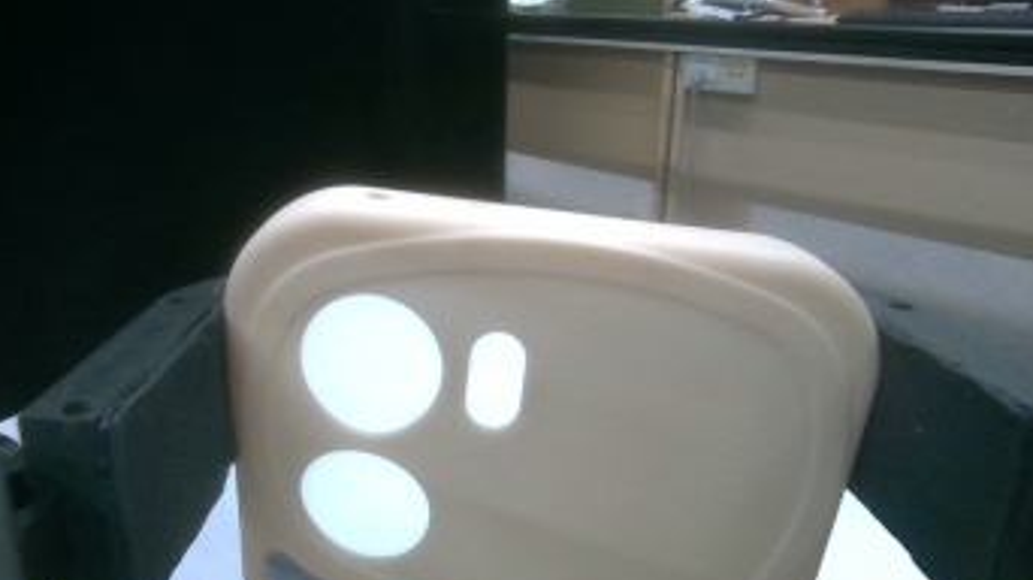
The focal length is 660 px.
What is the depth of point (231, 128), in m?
1.23
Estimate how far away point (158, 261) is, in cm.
110.2
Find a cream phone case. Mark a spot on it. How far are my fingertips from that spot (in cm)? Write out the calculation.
Where the fingertips would meet: at (517, 301), depth ~ 11.2 cm
Cream phone case: at (551, 391), depth ~ 8.1 cm
Ahead = object depth - fingertip depth = 8.1 - 11.2 = -3.1 cm
Right of the fingertips ~ 0.2 cm
Down from the fingertips ~ 0.9 cm
Straight-line distance = sqrt(ahead**2 + right**2 + down**2) = sqrt((-3.1)**2 + 0.2**2 + 0.9**2) = 3.2 cm
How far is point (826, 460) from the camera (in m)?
0.08
